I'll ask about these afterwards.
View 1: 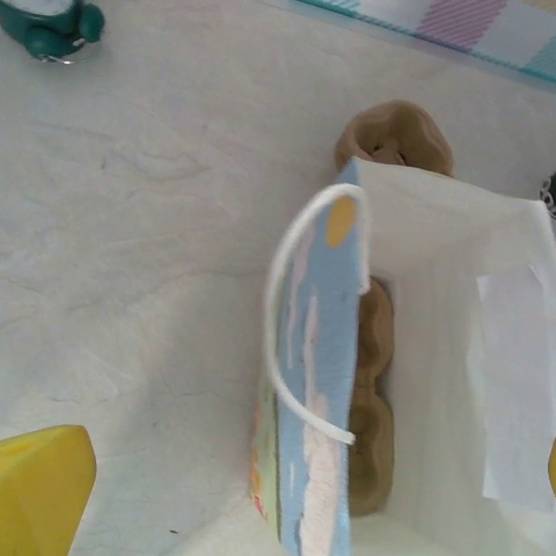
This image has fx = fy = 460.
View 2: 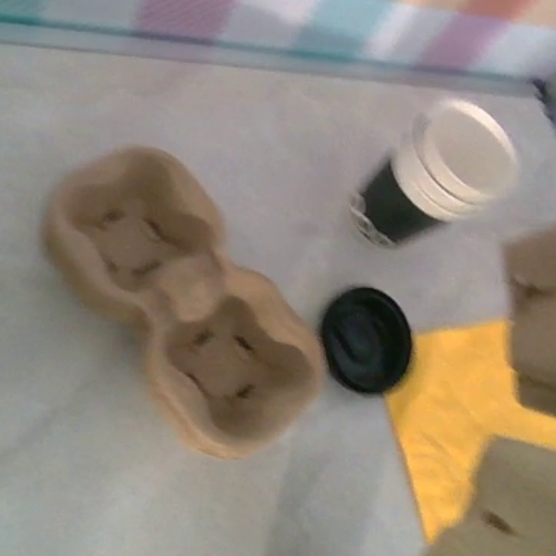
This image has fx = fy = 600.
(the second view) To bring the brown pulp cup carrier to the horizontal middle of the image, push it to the right.
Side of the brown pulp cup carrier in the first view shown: right.
